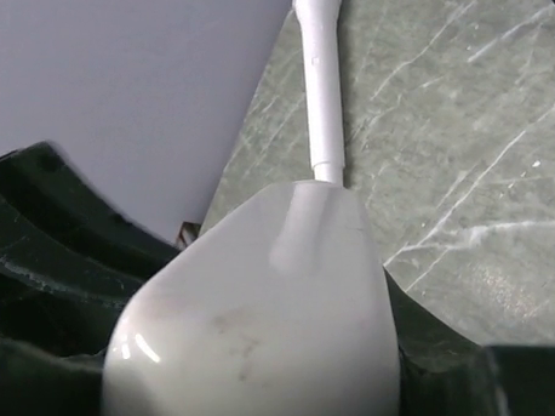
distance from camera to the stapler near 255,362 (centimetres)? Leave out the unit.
5.7

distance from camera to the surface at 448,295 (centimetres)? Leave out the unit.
32.1

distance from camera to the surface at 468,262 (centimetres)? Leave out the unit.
31.2

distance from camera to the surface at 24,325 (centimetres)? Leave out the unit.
15.0

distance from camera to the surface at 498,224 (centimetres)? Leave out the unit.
29.7

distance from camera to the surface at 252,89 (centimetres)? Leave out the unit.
66.3

